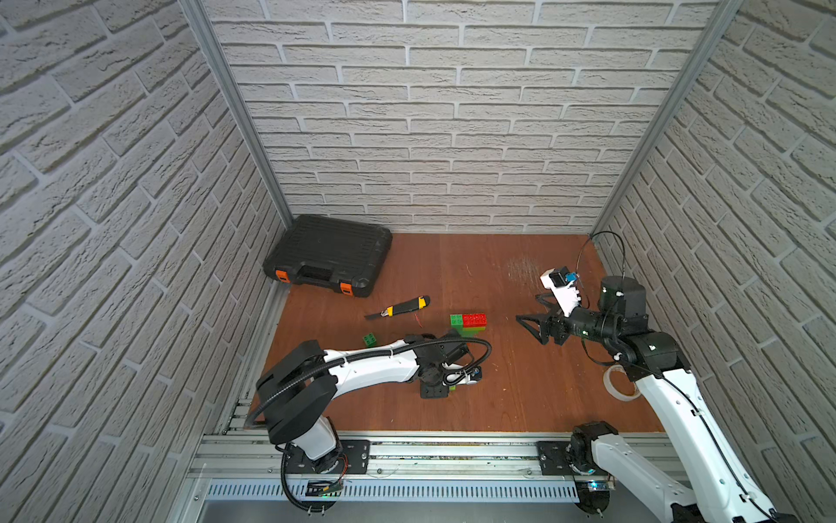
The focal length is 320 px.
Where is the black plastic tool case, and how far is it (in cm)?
(351, 258), 105.7 cm
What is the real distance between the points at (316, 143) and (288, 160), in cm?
12.5
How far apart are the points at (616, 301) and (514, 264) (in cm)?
61.3
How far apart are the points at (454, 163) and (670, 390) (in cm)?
83.4
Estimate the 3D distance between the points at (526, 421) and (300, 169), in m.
1.02
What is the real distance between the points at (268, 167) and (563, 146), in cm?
94.5
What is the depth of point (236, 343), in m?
0.91
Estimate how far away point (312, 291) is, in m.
1.05
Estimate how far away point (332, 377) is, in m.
0.46
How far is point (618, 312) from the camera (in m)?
0.54
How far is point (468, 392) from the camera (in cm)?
86.2
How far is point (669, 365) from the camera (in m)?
0.47
